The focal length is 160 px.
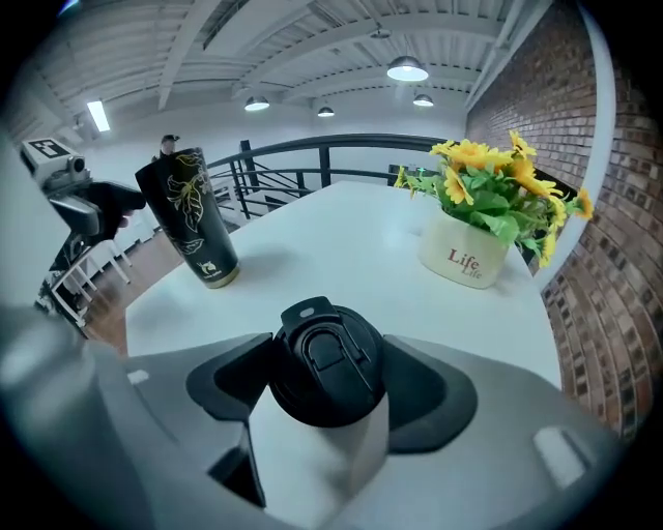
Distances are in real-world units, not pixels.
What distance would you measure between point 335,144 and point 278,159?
4.110 meters

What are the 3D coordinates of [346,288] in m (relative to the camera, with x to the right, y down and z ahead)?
(0.019, 0.033, 0.172)

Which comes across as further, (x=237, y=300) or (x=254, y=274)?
(x=254, y=274)

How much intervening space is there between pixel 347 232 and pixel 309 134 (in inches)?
245.20

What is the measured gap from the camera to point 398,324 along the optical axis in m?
0.130

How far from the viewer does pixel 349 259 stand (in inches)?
8.43

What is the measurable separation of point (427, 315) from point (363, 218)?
0.766 feet

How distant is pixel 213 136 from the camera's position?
251.6 cm

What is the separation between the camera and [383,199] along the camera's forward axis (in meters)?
0.421

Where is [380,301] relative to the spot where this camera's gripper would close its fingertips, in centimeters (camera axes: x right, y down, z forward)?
(5.9, -0.9, 4.7)

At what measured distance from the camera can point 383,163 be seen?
14.523 feet

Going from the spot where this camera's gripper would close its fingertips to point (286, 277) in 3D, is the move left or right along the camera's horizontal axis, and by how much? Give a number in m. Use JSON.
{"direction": "left", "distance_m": 0.048}

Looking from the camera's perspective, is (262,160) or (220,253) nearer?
(220,253)

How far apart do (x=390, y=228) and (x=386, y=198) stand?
7.93 inches

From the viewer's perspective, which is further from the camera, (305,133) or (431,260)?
(305,133)

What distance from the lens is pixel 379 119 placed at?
11.975 ft

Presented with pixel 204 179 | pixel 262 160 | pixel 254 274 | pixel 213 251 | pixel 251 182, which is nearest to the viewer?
pixel 204 179

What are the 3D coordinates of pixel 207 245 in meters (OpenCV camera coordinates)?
(-0.148, -0.016, 0.160)

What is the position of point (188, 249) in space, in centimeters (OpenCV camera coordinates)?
(-17.2, -1.1, 15.1)

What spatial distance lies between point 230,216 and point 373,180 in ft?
14.525

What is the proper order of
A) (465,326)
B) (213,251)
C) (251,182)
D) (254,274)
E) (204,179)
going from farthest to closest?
(251,182), (254,274), (213,251), (204,179), (465,326)

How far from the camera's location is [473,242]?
0.449 ft

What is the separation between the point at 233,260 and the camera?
19.9 centimetres

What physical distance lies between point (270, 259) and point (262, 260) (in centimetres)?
1.3

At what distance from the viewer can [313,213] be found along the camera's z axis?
1.187 feet

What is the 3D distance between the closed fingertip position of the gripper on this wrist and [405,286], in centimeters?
11.2

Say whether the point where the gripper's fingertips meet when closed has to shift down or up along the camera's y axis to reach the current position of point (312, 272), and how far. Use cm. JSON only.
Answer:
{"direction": "up", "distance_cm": 3.5}
